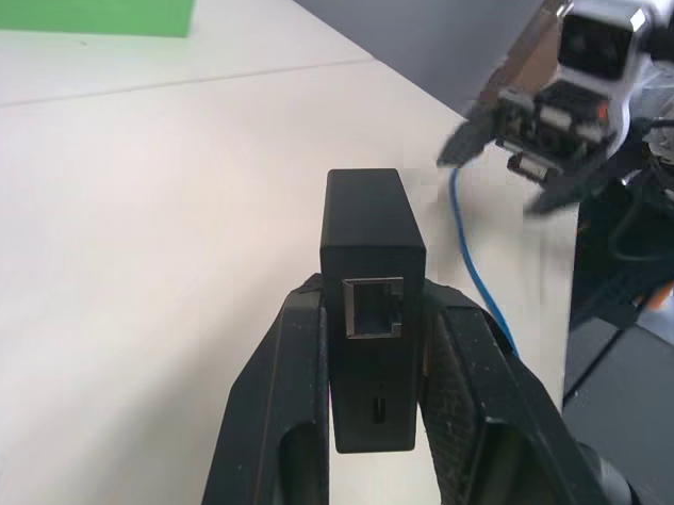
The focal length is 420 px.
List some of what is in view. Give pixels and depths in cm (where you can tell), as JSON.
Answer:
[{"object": "cable", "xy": [479, 287]}, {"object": "box", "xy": [370, 226], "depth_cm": 8.5}]

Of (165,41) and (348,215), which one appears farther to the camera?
(165,41)

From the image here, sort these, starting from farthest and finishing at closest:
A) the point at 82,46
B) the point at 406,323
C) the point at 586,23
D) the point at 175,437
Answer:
the point at 82,46
the point at 586,23
the point at 175,437
the point at 406,323

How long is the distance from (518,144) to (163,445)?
0.26 m

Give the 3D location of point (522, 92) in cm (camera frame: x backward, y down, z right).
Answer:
(-26.8, -10.2, 11.8)

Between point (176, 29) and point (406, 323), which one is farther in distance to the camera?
point (176, 29)

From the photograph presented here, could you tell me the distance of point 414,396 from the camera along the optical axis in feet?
0.29

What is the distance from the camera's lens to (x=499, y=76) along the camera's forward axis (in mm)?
851

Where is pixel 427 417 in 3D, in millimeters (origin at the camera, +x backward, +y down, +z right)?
(-80, 31, 17)

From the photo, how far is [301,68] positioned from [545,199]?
1.137 ft

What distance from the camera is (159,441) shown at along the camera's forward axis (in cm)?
16.3

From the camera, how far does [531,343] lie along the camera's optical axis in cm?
31.1

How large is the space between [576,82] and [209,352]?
0.836 ft

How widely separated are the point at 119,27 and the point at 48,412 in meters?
0.34

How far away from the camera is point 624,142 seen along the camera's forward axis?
0.27 meters

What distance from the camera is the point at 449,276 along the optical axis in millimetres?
324

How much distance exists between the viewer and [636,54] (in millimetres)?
221

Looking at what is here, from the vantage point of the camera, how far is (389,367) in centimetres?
8.4
